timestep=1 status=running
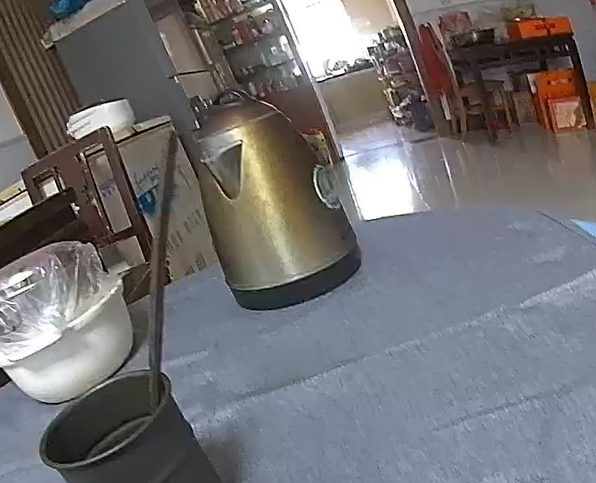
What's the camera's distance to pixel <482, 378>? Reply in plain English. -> Along the camera's viewing axis, pixel <482, 378> is 12.9 in out.
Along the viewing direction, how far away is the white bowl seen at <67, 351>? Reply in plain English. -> The depth of the white bowl seen at <67, 351> is 18.9 in.
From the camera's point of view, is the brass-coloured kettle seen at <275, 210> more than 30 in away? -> no
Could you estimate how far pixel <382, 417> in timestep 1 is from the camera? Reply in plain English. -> Measured from the camera, pixel <382, 417> in timestep 1 is 12.8 in away.
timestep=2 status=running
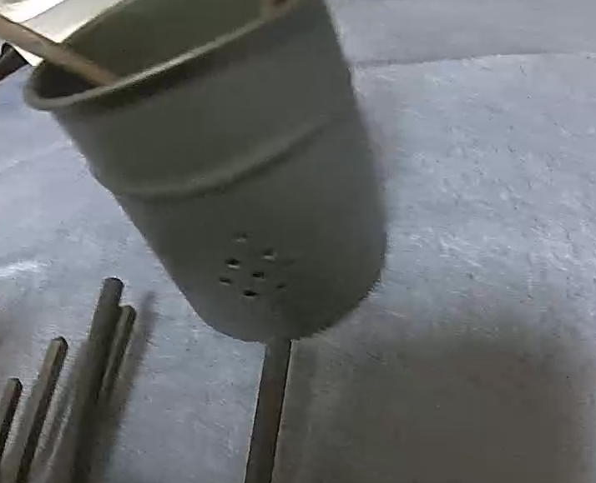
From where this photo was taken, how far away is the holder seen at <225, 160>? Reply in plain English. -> The estimated depth of the holder seen at <225, 160> from the camera is 4.3 in.
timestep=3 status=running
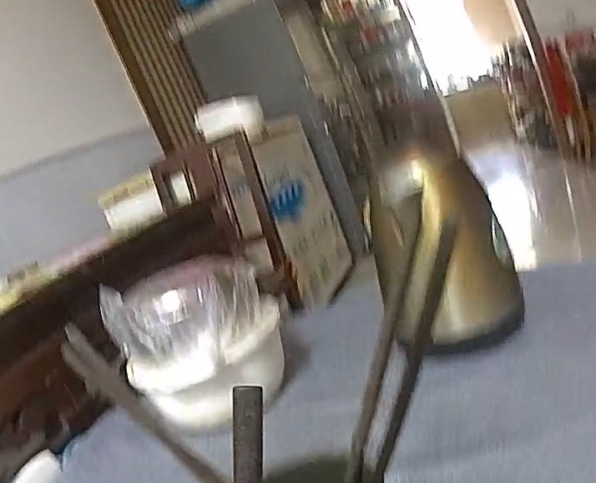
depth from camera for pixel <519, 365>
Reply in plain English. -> In this image, the depth of pixel <519, 365> is roughly 17.4 in.
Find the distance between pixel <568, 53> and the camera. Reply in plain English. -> Looking through the camera, pixel <568, 53> is about 143.3 in away.
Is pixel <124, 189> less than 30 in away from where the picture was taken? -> no
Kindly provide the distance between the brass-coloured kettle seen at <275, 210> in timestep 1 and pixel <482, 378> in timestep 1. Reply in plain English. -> The distance of the brass-coloured kettle seen at <275, 210> in timestep 1 from pixel <482, 378> in timestep 1 is about 10.7 in.
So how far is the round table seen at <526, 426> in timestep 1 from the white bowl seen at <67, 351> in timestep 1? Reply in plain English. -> The estimated distance from the white bowl seen at <67, 351> in timestep 1 to the round table seen at <526, 426> in timestep 1 is 17.0 in.
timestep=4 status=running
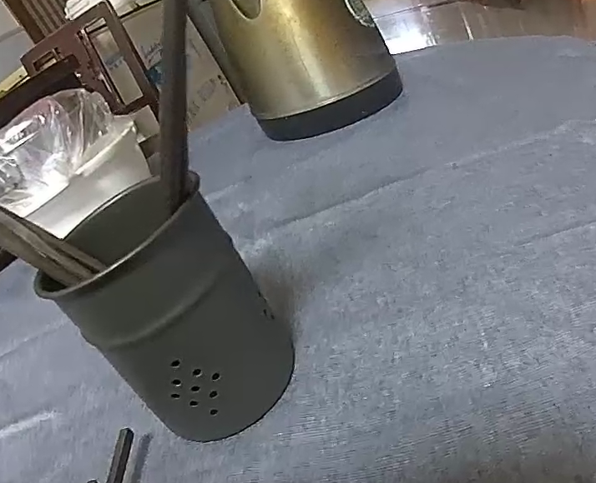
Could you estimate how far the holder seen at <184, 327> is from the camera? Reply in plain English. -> The holder seen at <184, 327> appears at a camera distance of 7.4 in.
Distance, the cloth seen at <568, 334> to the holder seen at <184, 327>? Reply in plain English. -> Between the cloth seen at <568, 334> and the holder seen at <184, 327>, the distance is 6.2 in.
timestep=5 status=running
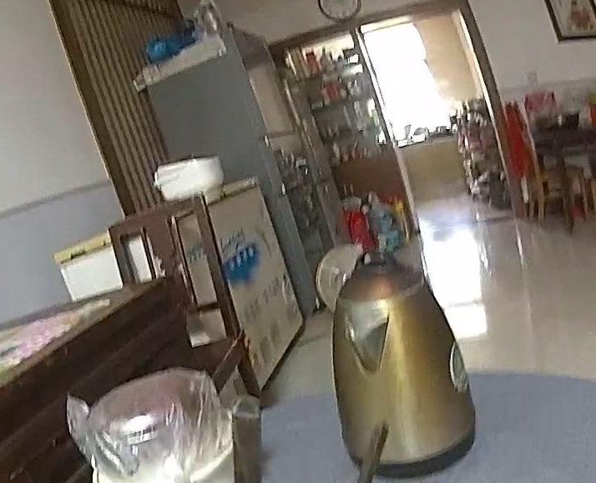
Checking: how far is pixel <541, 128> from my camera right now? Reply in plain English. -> By my estimate, pixel <541, 128> is 149.7 in from the camera.
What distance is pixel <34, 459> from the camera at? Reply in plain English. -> The camera sees pixel <34, 459> at a depth of 22.9 in.
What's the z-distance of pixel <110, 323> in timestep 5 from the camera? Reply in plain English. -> The camera sees pixel <110, 323> in timestep 5 at a depth of 31.4 in.
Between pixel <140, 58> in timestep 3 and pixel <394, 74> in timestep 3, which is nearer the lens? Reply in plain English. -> Pixel <394, 74> in timestep 3 and pixel <140, 58> in timestep 3 differ in depth, and the closer of them is pixel <140, 58> in timestep 3.
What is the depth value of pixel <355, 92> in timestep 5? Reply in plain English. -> The distance between the lens and pixel <355, 92> in timestep 5 is 180.4 in.
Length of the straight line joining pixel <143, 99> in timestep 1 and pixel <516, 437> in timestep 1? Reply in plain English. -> The real-world distance between pixel <143, 99> in timestep 1 and pixel <516, 437> in timestep 1 is approximately 115.8 in.
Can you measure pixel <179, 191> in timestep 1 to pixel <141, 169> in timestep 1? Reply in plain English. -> Pixel <179, 191> in timestep 1 and pixel <141, 169> in timestep 1 are 13.3 in apart.
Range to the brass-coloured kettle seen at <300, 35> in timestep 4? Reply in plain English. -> The scene depth at the brass-coloured kettle seen at <300, 35> in timestep 4 is 17.3 in.
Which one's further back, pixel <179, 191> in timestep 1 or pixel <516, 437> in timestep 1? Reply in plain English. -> Out of pixel <179, 191> in timestep 1 and pixel <516, 437> in timestep 1, the one further from the camera is pixel <179, 191> in timestep 1.
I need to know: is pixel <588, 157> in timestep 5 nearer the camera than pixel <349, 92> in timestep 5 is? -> yes
